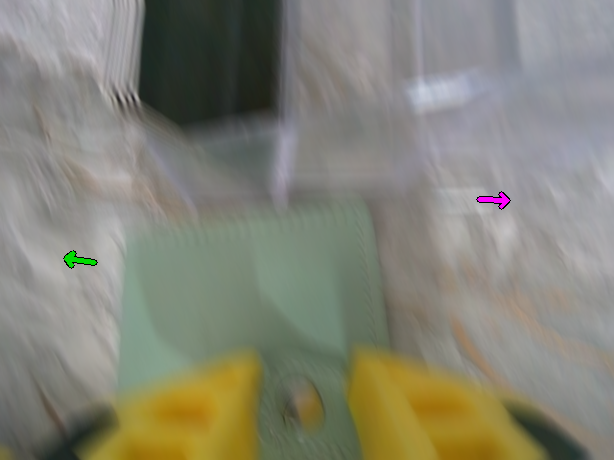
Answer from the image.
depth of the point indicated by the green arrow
13.3 centimeters
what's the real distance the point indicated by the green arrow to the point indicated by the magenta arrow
14.5 centimeters
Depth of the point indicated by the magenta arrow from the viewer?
10.1 centimeters
